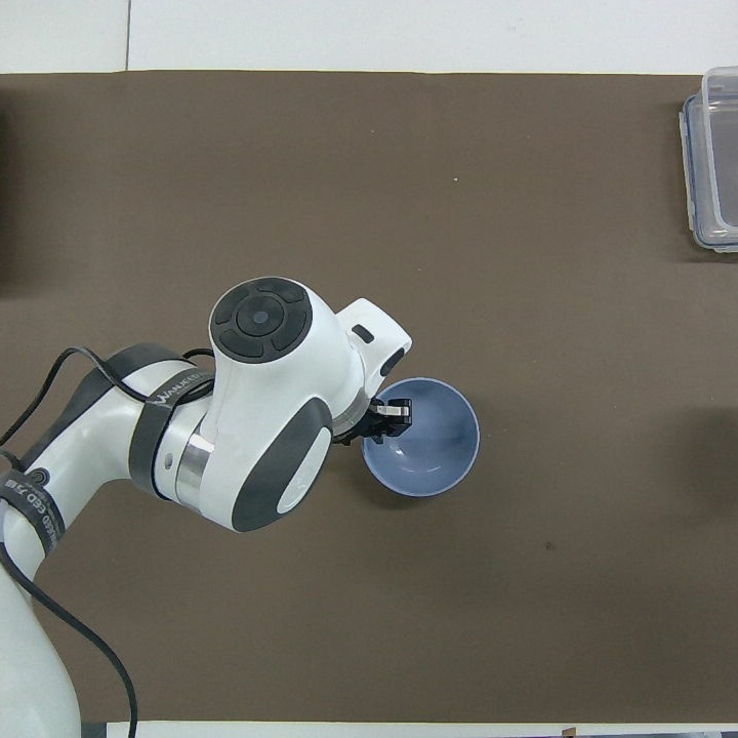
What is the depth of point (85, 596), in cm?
81.9
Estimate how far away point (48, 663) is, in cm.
37.7
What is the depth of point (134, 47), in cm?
90.9
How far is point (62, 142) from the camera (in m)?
0.888
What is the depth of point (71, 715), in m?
0.374
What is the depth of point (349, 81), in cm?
89.4
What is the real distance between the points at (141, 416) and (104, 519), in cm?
42.2
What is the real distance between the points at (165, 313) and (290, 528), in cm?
30.8
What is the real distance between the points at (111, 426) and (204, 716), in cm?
48.9
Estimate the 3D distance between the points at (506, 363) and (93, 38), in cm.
68.2
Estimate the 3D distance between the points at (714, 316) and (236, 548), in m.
0.649
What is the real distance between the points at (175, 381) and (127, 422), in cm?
4.3
